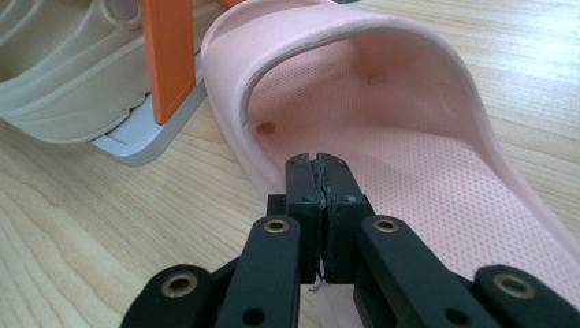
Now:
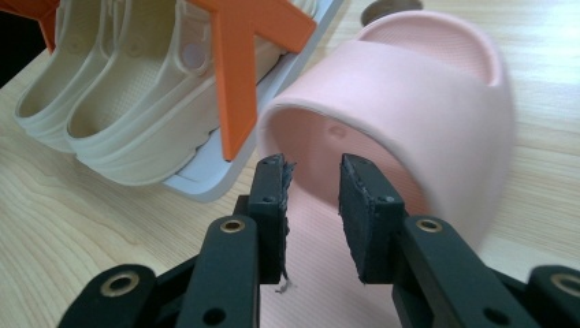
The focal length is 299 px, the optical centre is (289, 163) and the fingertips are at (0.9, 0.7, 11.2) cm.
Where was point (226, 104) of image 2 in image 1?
[155, 62]
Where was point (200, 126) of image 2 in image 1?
[134, 85]
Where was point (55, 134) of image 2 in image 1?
out of view
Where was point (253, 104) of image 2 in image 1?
[191, 67]
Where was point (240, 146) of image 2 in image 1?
[173, 110]
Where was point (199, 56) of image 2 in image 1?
[130, 7]
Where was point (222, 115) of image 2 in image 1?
[152, 73]
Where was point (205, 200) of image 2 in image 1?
[134, 163]
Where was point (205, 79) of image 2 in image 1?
[140, 35]
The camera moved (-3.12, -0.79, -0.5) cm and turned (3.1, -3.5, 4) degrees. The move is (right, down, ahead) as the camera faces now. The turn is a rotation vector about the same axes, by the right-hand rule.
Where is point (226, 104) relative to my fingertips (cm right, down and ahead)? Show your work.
Match in image 1: (155, 62)
Lens distortion: small
Without the rotation = (155, 62) rotated by (-3.1, 3.5, -4) degrees = (172, 91)
Parallax in x = 172 - 226 = -54 px
Pixels from centre = 172 - 289 = -117 px
Depth = (focal length × move right - pixels from centre × move ahead) / parallax = (299 × (-3.12) - (-117) × (-0.5)) / (-54) = (-932.88 - 58.5) / (-54) = -991.38 / (-54) = 18.4 cm
Right of the camera = (x - centre x) × depth / focal length = (226 - 289) × 18.4 / 299 = -3.9 cm
Down from the camera = (y - centre y) × depth / focal length = (104 - 163) × 18.4 / 299 = -3.6 cm
Offset = (right, down, depth) - fingertips = (-3.9, -3.6, 18.4) - (0.9, 0.7, 11.2) = (-4.8, -4.3, 7.2) cm
Between the fingers? no
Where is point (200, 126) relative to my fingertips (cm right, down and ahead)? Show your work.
Match in image 1: (134, 85)
Lens distortion: small
Without the rotation = (134, 85) rotated by (-3.1, 3.5, -4) degrees = (154, 114)
Parallax in x = 154 - 200 = -46 px
Pixels from centre = 154 - 289 = -135 px
Depth = (focal length × move right - pixels from centre × move ahead) / parallax = (299 × (-3.12) - (-135) × (-0.5)) / (-46) = (-932.88 - 67.5) / (-46) = -1000.38 / (-46) = 21.7 cm
Right of the camera = (x - centre x) × depth / focal length = (200 - 289) × 21.7 / 299 = -6.5 cm
Down from the camera = (y - centre y) × depth / focal length = (126 - 163) × 21.7 / 299 = -2.7 cm
Offset = (right, down, depth) - fingertips = (-6.5, -2.7, 21.7) - (0.9, 0.7, 11.2) = (-7.4, -3.4, 10.5) cm
Between the fingers? no
